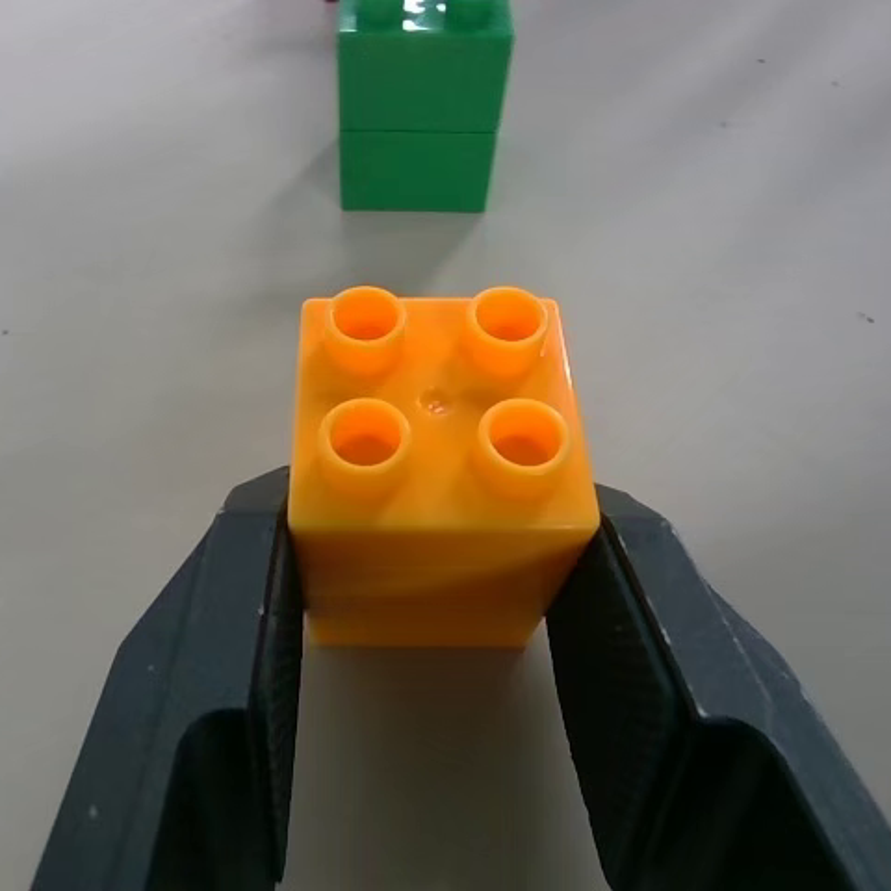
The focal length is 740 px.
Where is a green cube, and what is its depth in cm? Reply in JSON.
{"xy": [426, 69], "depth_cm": 13.5}
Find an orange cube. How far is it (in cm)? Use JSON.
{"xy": [440, 502], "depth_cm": 7.6}
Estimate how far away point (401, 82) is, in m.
0.137
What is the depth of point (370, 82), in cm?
13.8
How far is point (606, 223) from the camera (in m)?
0.152
